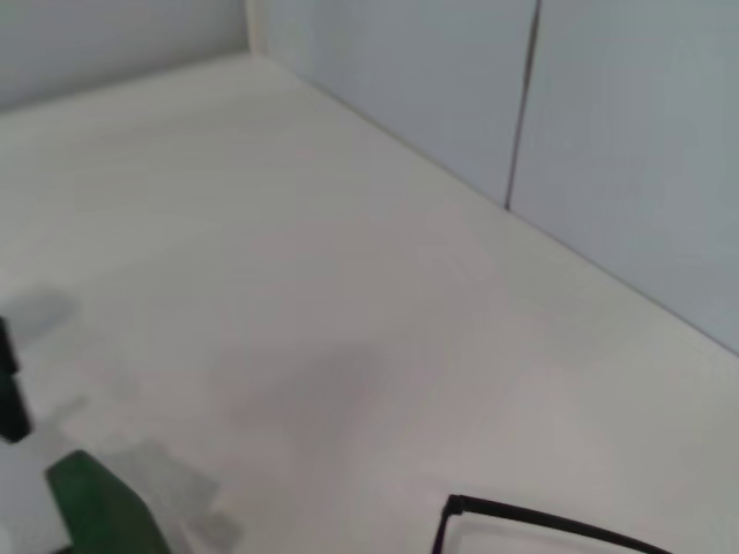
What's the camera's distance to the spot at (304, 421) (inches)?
15.7
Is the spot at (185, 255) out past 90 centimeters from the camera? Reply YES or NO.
NO
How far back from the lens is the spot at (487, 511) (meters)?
0.357
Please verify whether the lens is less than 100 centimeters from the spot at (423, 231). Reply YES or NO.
YES
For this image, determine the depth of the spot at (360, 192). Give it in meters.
0.567
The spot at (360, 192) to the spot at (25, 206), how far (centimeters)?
25.5
